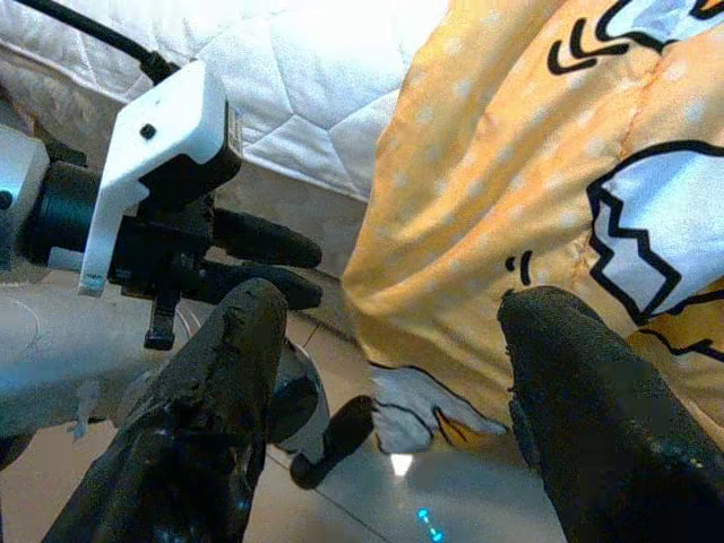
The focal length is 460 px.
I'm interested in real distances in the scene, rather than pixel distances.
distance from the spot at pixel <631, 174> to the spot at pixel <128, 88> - 52 centimeters
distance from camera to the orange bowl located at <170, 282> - not in frame
